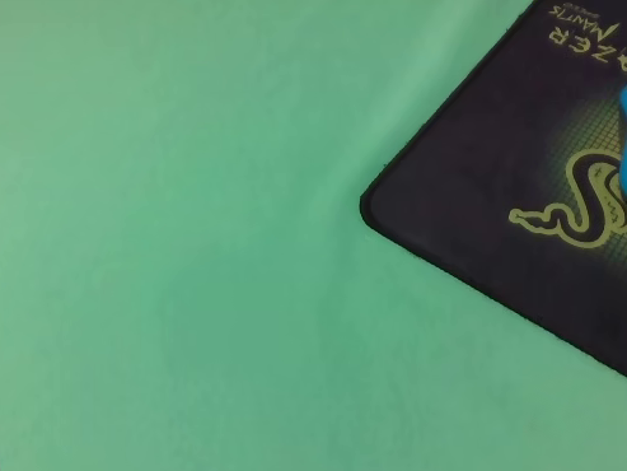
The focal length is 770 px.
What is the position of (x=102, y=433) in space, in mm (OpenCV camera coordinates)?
(-99, 93, 358)

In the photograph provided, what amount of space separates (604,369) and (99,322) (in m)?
0.252

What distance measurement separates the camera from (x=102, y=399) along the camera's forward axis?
368mm

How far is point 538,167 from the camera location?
44.6 centimetres

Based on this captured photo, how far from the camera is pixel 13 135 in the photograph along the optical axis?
46.2 cm

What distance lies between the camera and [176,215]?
0.429m

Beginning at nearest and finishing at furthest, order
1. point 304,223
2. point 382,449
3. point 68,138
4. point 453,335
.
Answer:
point 382,449, point 453,335, point 304,223, point 68,138

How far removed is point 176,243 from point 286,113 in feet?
0.365

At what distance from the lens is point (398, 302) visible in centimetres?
39.9

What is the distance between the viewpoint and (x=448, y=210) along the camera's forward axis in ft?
1.405

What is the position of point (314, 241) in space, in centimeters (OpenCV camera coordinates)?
(0.1, 0.3, 41.9)

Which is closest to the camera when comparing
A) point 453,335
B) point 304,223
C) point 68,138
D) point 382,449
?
point 382,449

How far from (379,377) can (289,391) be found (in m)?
0.045

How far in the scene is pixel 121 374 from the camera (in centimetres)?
37.5

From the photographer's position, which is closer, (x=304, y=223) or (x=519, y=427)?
(x=519, y=427)

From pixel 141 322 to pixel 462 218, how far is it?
0.181 metres

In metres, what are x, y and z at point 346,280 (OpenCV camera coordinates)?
(0.017, 0.024, 0.405)

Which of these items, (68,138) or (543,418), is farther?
(68,138)

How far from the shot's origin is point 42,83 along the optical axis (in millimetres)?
485

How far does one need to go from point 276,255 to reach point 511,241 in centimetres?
12.6

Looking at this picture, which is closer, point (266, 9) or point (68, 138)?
point (68, 138)

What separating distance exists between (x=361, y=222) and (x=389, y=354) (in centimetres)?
8.0

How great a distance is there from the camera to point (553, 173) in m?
0.443
